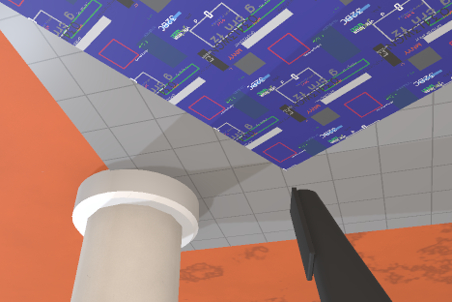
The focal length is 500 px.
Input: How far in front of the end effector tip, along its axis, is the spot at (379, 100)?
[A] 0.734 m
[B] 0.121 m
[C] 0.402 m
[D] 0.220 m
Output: B
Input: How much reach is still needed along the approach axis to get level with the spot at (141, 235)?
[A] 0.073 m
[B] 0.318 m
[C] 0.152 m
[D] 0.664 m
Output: C
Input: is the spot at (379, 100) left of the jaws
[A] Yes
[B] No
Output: B
